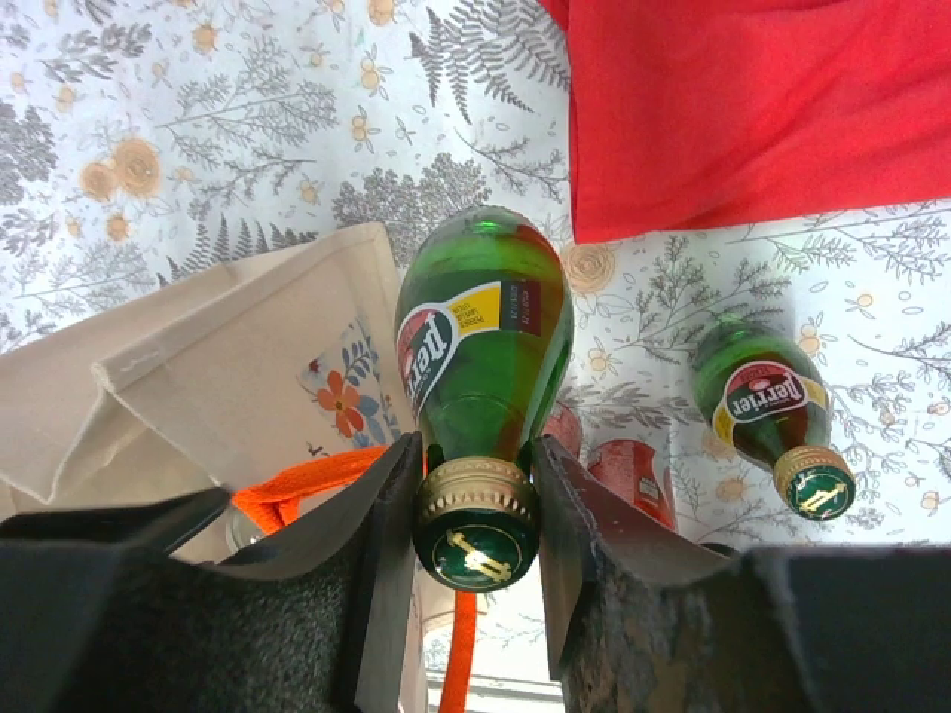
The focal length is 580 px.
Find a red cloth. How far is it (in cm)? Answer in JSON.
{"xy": [724, 112], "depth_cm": 34.6}
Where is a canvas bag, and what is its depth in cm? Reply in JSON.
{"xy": [186, 389], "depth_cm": 23.4}
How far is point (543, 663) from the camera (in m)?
0.512
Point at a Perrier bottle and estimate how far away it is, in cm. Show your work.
Location: (483, 308)
Opposite edges: (409, 399), (553, 399)
Span in pixels = 553 − 409 = 144 px
Physical span ≈ 4.2 cm
Distance = focal length × physical span / span in pixels = 580 × 4.2 / 144 = 16.9 cm
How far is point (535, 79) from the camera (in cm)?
38.1
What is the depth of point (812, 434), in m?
0.255
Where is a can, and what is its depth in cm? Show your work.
Location: (632, 468)
Opposite edges: (598, 447), (672, 494)
Span in pixels = √((672 − 598)² + (494 − 447)²) = 88 px
Physical span ≈ 6.2 cm
Distance = focal length × physical span / span in pixels = 580 × 6.2 / 88 = 40.9 cm
